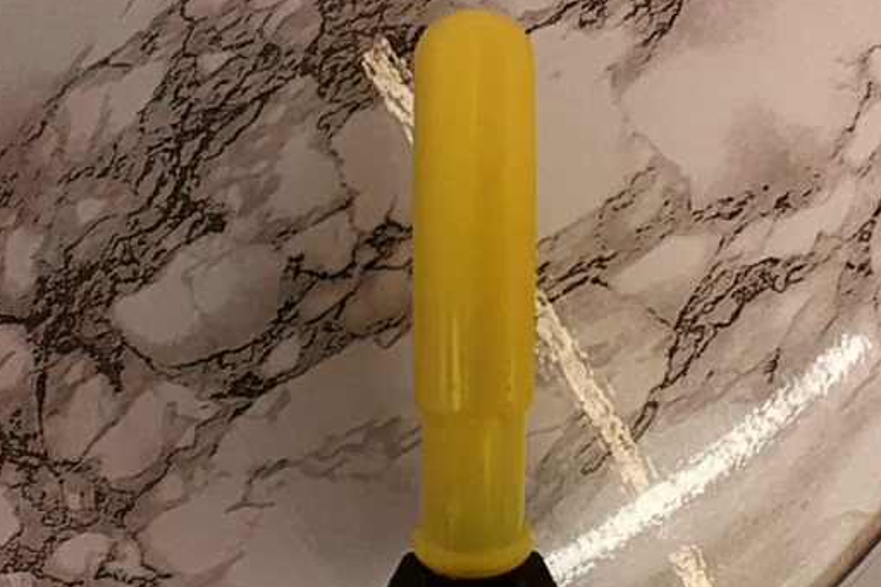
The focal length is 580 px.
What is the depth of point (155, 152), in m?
0.107
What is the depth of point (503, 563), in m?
0.079
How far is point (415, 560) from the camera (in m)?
0.085
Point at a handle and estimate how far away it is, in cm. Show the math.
Location: (474, 61)
Endpoints: (413, 294), (534, 294)
Size in pixels = 534 - 413 = 121 px
Actual size ≈ 1.6 cm
Distance from the camera = focal length * actual size / size in pixels = 580 * 1.6 / 121 = 7.7 cm
